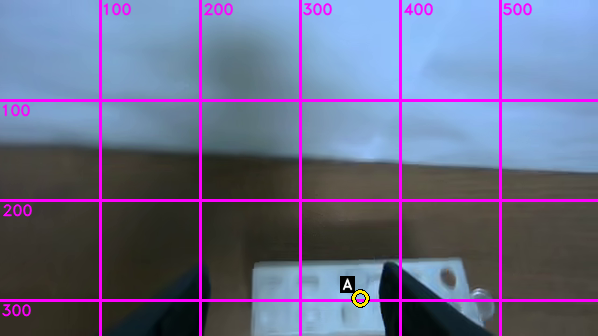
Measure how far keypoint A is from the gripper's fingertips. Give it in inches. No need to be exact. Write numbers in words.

six inches

